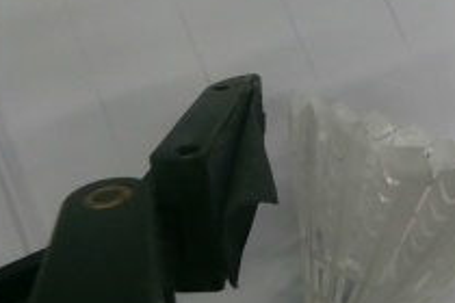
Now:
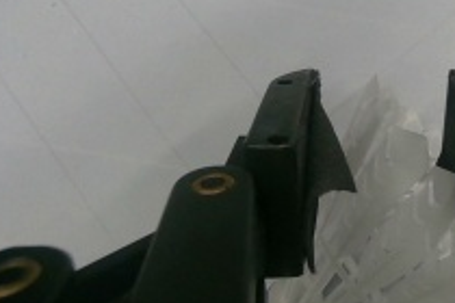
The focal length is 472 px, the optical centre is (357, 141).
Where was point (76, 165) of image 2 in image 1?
out of view
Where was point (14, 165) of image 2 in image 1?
out of view
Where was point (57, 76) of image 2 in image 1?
out of view
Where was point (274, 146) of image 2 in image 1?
on the gripper
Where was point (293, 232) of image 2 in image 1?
on the gripper
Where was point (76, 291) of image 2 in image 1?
on the gripper
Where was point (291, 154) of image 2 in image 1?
on the gripper
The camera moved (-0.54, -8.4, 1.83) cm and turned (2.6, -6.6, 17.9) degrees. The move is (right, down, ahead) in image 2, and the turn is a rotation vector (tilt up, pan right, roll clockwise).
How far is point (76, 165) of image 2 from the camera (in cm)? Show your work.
Same point in image 1: out of view, so can't triangulate
Depth ≈ 14.5 cm
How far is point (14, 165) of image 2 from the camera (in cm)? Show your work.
Same point in image 1: out of view, so can't triangulate
Depth ≈ 14.5 cm
